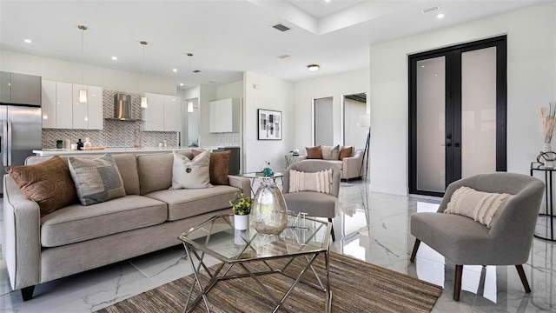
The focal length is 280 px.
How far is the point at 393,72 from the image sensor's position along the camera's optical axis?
211 inches

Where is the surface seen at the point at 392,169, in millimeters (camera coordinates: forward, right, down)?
(5441, 2227, 246)

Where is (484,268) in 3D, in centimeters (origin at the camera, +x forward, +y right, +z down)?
(226, 167, 91)

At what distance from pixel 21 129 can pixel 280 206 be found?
19.8 ft

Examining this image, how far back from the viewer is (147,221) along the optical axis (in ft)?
7.59

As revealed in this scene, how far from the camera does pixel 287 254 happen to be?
1499 mm

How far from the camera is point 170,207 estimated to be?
2486 mm

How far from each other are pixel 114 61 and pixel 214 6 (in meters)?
3.76

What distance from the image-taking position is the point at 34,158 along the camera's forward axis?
2502 mm

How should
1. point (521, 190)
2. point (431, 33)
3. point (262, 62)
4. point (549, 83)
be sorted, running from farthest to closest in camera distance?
point (262, 62) → point (431, 33) → point (549, 83) → point (521, 190)

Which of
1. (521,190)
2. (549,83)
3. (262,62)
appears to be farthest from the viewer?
(262,62)

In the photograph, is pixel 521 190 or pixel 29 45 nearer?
pixel 521 190

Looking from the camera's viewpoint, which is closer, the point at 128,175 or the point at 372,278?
the point at 372,278

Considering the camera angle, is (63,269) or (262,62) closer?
(63,269)

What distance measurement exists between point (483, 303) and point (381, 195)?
3.65 meters

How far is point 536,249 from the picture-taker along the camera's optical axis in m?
2.70

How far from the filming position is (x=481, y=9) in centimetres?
407

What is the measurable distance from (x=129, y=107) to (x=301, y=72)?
15.0 ft

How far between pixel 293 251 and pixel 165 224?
1420 millimetres

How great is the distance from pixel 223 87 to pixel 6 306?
825cm

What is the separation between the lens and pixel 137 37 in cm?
503

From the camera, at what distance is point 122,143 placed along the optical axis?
725 cm

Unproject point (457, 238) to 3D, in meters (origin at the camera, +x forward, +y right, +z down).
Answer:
(1.80, 1.16, 0.53)
